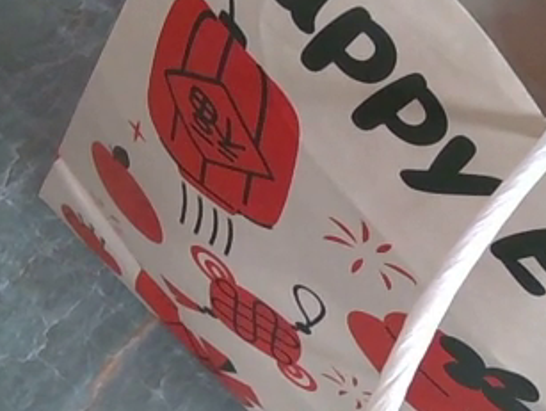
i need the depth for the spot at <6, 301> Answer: Roughly 30.6 centimeters.
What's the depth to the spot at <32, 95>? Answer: Approximately 33.4 centimeters.
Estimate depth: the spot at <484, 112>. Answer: I'd say 10.2 centimeters.
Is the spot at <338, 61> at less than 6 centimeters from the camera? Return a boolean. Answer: False
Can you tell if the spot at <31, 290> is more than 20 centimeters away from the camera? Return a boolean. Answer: True
